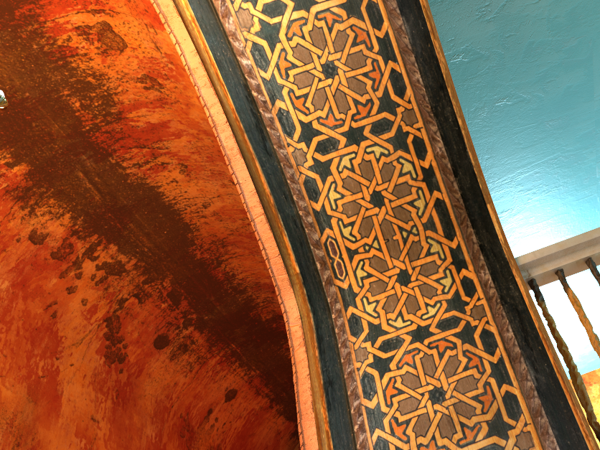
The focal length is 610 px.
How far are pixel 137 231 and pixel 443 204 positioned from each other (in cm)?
297

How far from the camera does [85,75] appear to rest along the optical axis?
457 cm

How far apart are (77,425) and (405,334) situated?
2.94 m

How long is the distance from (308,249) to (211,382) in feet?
11.6

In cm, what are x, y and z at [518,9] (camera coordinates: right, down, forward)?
(125, -130, 351)

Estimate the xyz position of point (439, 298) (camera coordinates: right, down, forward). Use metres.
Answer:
(0.69, 0.37, 3.01)

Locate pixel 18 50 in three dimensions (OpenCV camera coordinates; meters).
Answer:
(-1.67, -1.06, 4.40)

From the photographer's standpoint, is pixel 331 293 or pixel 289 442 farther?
pixel 289 442

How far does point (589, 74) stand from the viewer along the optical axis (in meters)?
3.83

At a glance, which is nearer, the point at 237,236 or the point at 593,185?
the point at 593,185

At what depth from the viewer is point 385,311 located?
3094mm

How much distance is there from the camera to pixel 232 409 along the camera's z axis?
266 inches

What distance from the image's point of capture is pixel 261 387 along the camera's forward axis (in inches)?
276

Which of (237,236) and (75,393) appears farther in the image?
(237,236)

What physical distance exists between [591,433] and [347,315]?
4.45 feet

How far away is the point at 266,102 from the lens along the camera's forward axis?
3.28 metres

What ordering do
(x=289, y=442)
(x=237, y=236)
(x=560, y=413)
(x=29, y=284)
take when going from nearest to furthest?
(x=560, y=413), (x=29, y=284), (x=237, y=236), (x=289, y=442)

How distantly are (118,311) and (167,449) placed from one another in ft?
4.41

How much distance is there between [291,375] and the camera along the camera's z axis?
23.5 feet

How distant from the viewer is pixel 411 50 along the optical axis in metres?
3.12

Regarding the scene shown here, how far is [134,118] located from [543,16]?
9.47 feet

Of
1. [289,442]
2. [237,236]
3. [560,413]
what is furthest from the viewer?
[289,442]

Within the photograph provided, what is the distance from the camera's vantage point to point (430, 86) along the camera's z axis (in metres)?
3.15
